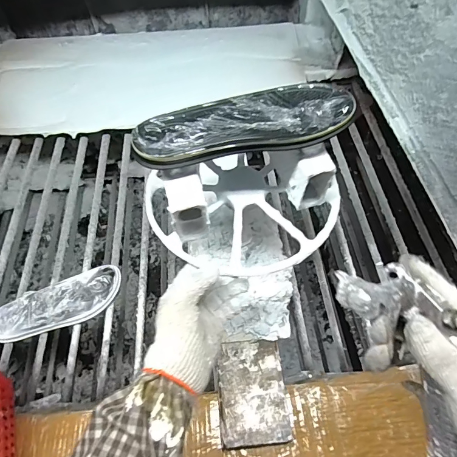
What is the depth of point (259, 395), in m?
0.58
